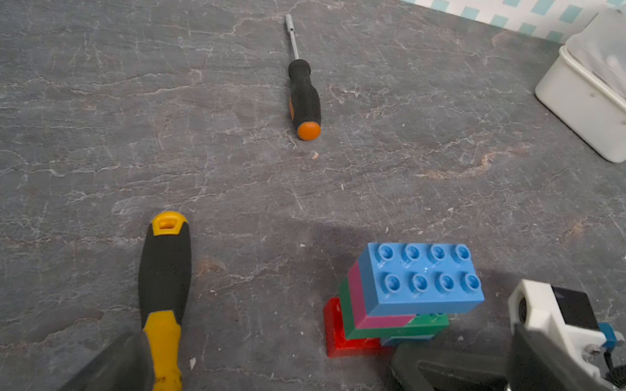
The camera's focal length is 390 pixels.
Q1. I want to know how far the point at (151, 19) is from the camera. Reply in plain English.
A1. Somewhere near 413 mm.

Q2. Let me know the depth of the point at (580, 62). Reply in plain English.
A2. 465 mm, roughly.

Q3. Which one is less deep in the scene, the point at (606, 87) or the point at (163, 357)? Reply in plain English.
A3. That would be the point at (163, 357).

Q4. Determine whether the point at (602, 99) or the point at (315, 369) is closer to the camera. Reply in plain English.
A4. The point at (315, 369), by the look of it.

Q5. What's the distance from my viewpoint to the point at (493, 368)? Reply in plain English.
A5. The point at (493, 368) sits about 236 mm away.

